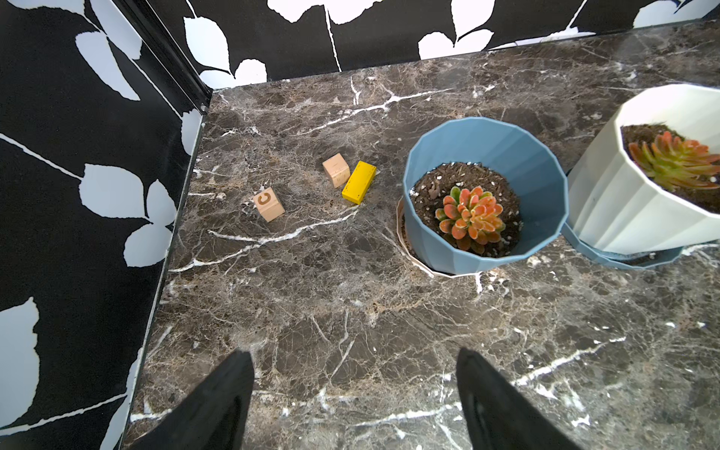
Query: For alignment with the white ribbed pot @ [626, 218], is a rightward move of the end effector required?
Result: Yes.
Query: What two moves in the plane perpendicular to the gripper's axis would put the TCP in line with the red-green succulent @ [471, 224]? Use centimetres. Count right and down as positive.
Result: [+11.2, +2.5]
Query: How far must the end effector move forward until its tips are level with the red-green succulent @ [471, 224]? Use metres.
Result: 0.151
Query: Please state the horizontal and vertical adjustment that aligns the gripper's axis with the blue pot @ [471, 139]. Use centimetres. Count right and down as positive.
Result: [+12.5, -3.7]
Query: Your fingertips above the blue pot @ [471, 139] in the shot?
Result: No.
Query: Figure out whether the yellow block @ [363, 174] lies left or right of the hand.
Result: right
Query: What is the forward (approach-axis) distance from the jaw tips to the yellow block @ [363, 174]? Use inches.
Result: 11.6
